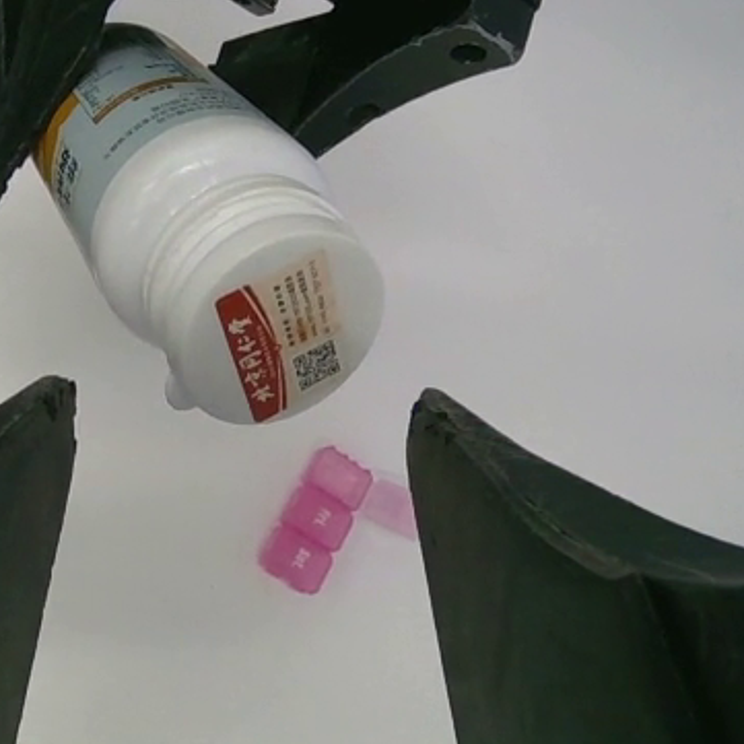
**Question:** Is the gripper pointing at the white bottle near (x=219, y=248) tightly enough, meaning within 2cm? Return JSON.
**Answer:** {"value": false}

